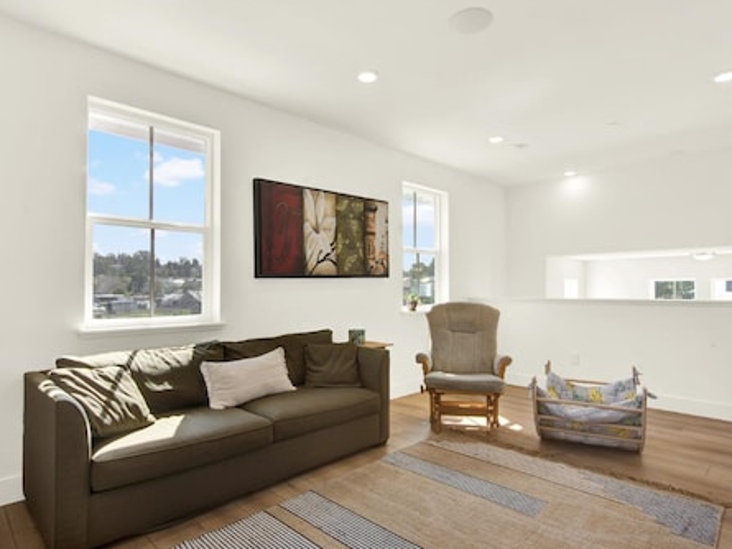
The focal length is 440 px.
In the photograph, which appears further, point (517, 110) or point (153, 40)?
point (517, 110)

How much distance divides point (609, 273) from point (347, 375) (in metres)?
6.93

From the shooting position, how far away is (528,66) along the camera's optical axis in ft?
10.1

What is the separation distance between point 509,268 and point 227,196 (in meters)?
4.52

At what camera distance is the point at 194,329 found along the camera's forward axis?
3216 mm

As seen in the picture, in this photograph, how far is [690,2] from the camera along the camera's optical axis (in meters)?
2.38

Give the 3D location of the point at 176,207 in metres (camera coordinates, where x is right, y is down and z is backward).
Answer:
(-1.39, -0.48, -3.27)

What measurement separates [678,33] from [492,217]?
12.4ft

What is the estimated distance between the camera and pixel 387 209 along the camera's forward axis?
474 cm

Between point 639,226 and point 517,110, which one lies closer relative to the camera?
point 517,110

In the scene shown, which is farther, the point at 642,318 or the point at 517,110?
the point at 642,318

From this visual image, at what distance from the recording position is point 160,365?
270 cm

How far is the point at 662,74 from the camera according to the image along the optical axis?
3.19 metres

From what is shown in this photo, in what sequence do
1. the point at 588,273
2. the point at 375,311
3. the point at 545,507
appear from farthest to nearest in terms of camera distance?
the point at 588,273, the point at 375,311, the point at 545,507

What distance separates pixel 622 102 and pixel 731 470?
285cm

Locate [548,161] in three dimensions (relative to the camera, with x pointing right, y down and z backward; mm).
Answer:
(2200, -1346, -5360)

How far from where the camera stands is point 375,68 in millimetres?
3123

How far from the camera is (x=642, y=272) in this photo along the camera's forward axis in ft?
26.7

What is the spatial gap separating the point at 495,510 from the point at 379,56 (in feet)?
9.36

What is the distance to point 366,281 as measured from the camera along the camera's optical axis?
4.52 metres

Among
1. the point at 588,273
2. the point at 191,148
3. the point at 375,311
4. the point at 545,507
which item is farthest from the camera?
the point at 588,273

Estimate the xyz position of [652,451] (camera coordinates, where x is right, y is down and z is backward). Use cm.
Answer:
(214, 132, -323)

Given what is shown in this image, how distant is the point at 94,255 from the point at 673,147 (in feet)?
18.2
